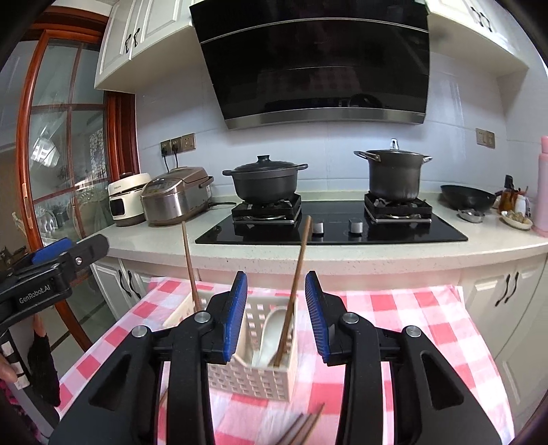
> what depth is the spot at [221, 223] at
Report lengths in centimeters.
74.2 cm
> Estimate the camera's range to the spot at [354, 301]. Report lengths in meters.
0.431 m
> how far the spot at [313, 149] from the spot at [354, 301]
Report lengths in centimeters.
73.0 cm
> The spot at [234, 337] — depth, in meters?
0.079 m
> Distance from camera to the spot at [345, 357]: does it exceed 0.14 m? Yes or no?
no
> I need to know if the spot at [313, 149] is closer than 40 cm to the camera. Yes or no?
no
